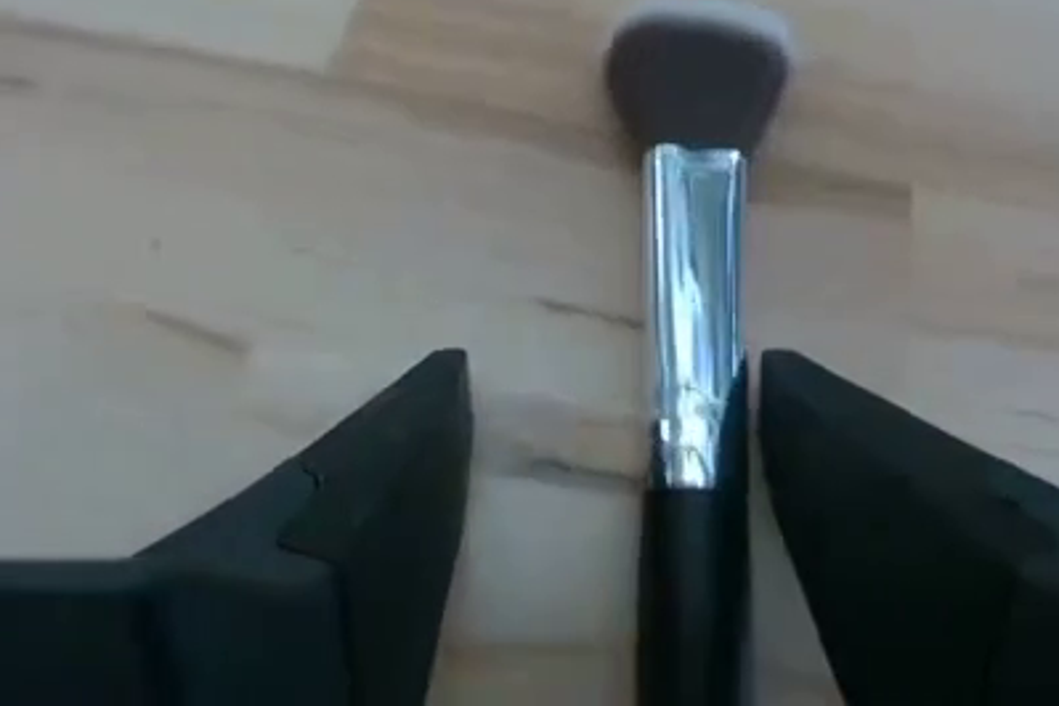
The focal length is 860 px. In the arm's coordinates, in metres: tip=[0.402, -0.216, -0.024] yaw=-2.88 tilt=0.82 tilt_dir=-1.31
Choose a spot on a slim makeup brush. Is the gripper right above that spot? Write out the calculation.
Slim makeup brush: pixel (686, 285)
Spot straight below the gripper: (614, 378)
Gap right in the picture ≈ 0.006 m
Gap up in the picture ≈ 0.005 m
Picture right, in the arm's axes = (cos(yaw), sin(yaw)) = (cos(-2.88), sin(-2.88)) = (-0.966, -0.259)
Picture up, in the arm's axes = (-sin(yaw), cos(yaw)) = (0.259, -0.966)
Move = gap right × picture right + gap up × picture up = 0.006 × (-0.966, -0.259) + 0.005 × (0.259, -0.966) = (-0.005, -0.006) m
Target = tip + move = (0.402, -0.216) + (-0.005, -0.006) = (0.397, -0.222) m
Length of the move = √((-0.005)² + (-0.006)²) = 0.008 m
Lined up (within 0.02 m)? 0.008 < 0.02, so yes
